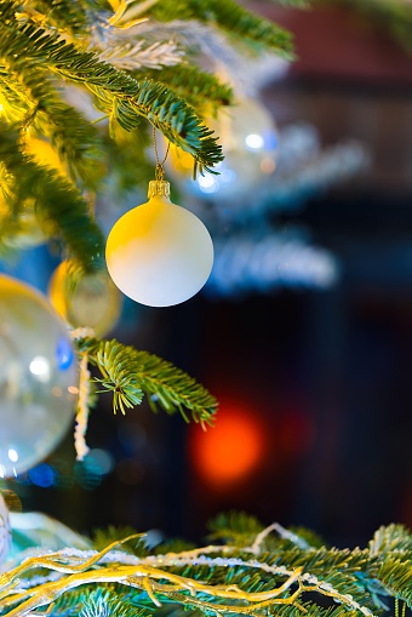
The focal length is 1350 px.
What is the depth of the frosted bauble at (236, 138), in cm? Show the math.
Endpoints: (238, 101), (238, 195)
Actual span ≈ 8.3 cm
Span in the image = 195 − 101 = 94 px
Distance from the camera = focal length × actual span ÷ span in the image = 1350 × 8.3 ÷ 94 = 119.2 cm
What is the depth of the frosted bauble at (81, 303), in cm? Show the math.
Endpoints: (49, 285), (121, 310)
Actual span ≈ 6.8 cm
Span in the image = √((121 − 49)² + (310 − 285)²) = 76 px
Distance from the camera = focal length × actual span ÷ span in the image = 1350 × 6.8 ÷ 76 = 120.8 cm
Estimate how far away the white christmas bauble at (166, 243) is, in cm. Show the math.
Endpoints: (124, 214), (194, 296)
Actual span ≈ 6.0 cm
Span in the image = √((194 − 124)² + (296 − 214)²) = 108 px
Distance from the camera = focal length × actual span ÷ span in the image = 1350 × 6.0 ÷ 108 = 75.0 cm
